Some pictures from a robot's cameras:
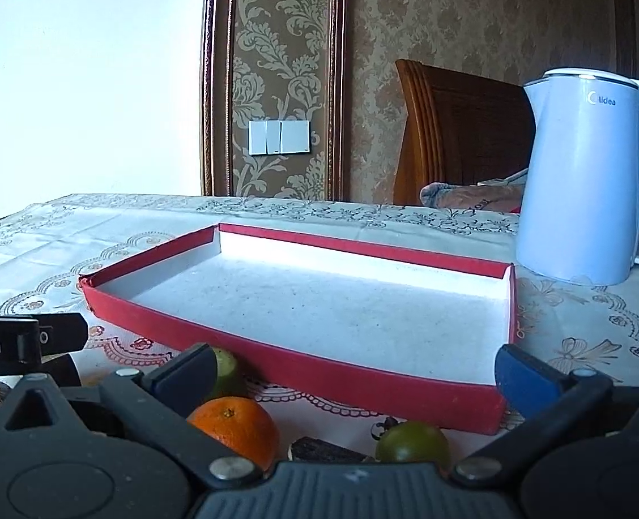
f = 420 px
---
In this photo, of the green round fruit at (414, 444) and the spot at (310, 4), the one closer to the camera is the green round fruit at (414, 444).
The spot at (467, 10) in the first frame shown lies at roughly 1360 mm from the camera.
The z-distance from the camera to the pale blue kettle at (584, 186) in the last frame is 376 mm.
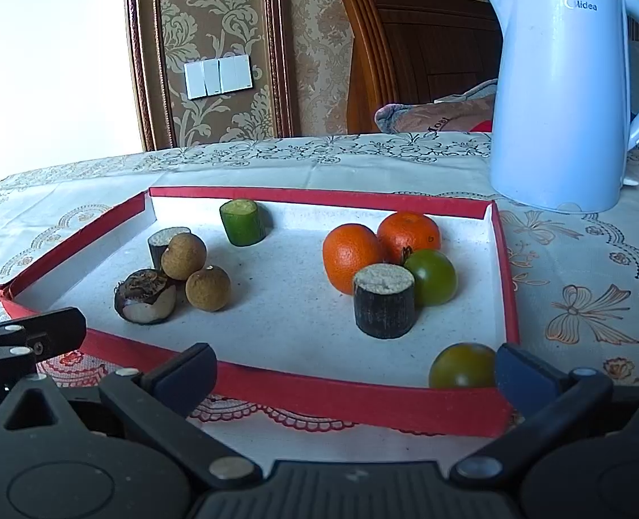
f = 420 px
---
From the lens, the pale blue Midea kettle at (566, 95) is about 315 mm away.
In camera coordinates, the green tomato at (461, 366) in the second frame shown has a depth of 166 mm.
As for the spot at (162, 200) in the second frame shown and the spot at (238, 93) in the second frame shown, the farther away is the spot at (238, 93) in the second frame shown.
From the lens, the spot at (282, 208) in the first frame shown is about 694 mm away.
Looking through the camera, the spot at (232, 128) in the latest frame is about 1042 mm away.
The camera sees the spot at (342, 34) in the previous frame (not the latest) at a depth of 1096 mm.
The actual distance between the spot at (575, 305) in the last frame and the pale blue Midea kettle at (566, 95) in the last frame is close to 208 mm.
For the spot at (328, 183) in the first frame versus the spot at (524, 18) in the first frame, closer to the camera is the spot at (328, 183) in the first frame.
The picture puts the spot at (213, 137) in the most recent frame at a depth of 1019 mm.
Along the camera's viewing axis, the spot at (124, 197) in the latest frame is 483 mm out.
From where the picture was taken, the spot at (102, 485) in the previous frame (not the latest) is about 50 mm away.
